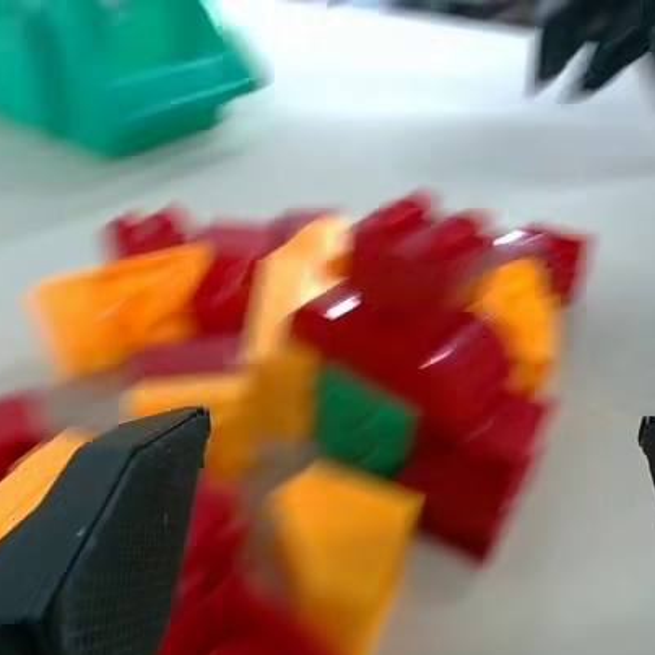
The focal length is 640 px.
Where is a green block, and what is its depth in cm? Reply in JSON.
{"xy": [364, 423], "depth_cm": 17.1}
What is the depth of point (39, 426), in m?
0.15
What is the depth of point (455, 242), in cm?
16.6
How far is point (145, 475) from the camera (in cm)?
7.6
